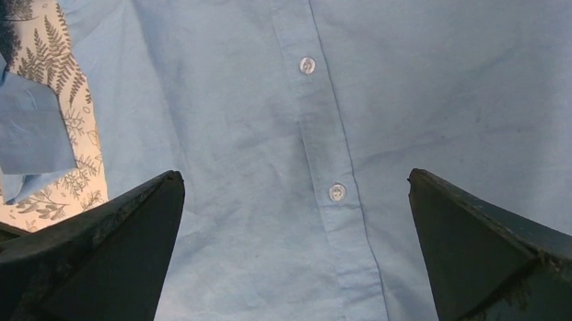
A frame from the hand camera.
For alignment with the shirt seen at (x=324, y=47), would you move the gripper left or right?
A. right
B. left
A.
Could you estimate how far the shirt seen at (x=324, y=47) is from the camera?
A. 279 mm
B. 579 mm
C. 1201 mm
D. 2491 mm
A.
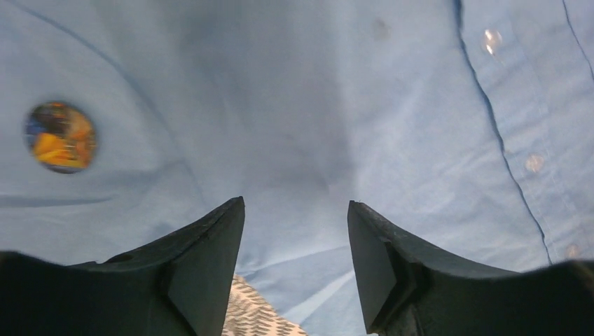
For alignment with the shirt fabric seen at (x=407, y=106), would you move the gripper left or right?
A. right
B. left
A.
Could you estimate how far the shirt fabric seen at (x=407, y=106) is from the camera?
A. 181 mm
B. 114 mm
A.
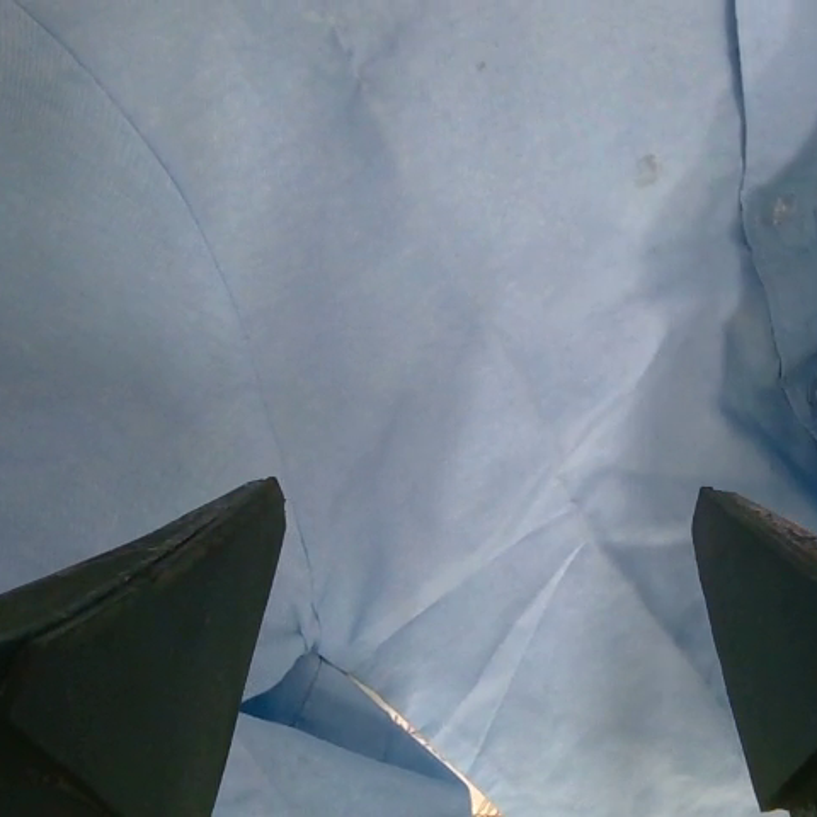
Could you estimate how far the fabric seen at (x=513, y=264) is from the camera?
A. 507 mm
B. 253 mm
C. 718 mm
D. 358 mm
B.
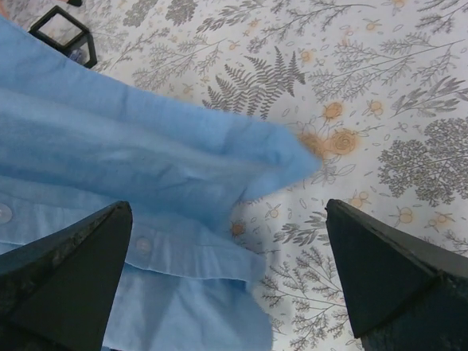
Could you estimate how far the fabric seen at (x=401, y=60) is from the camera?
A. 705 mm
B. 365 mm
B.
